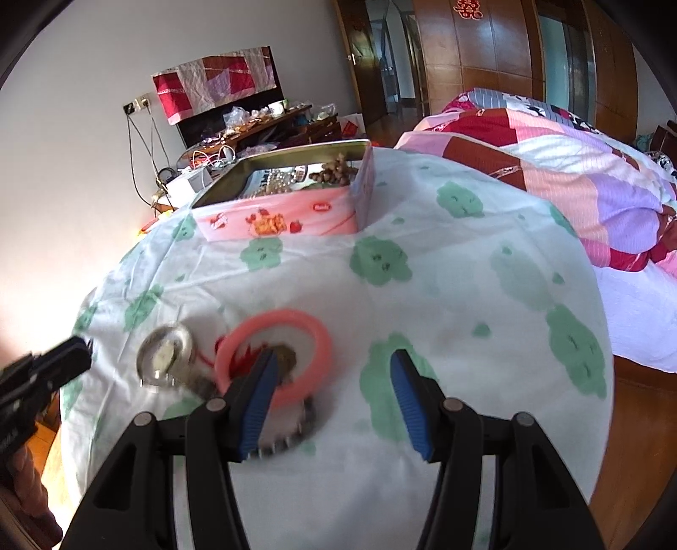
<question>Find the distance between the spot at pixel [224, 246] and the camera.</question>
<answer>10.8 in</answer>
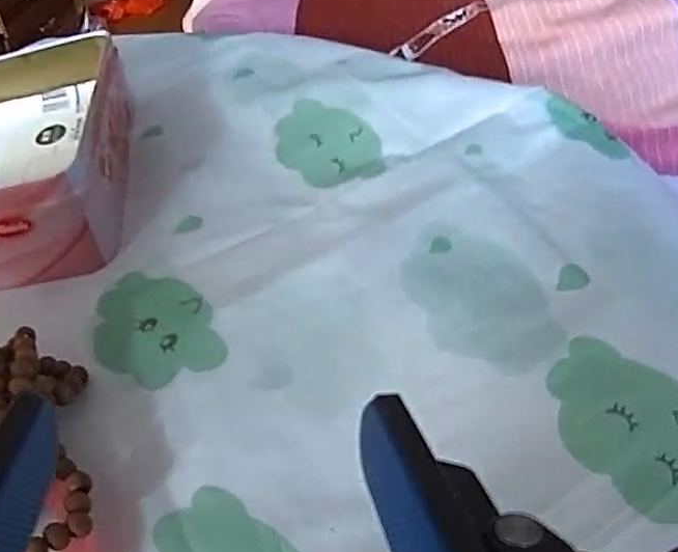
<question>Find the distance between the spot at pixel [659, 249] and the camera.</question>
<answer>8.8 in</answer>
